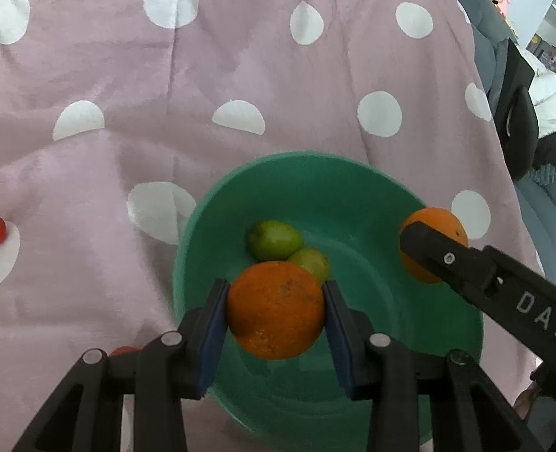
Comparing the spot at pixel column 375, row 216 and the spot at pixel column 150, row 134, the smaller distance from the camera belongs to the spot at pixel column 375, row 216.
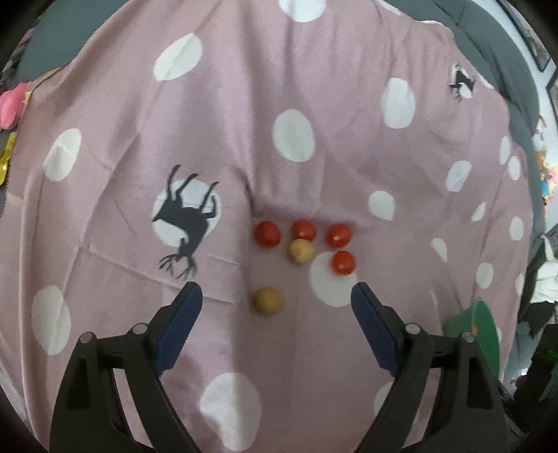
Comparing the spot at pixel column 321, row 204 and the spot at pixel column 169, row 348, the smaller distance from the camera belongs to the spot at pixel column 169, row 348.
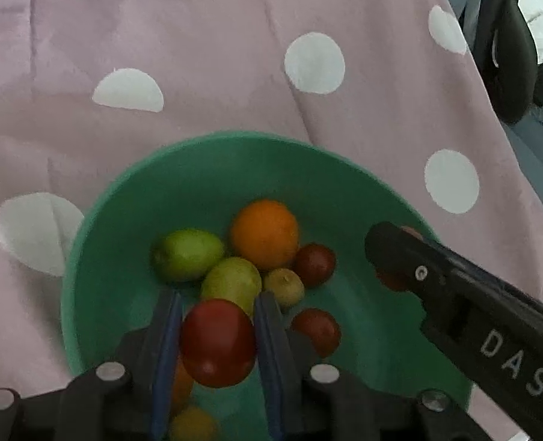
Comparing the spot at pixel column 371, row 137 and the spot at pixel column 38, row 422, the smaller distance from the camera belongs to the spot at pixel column 38, row 422.
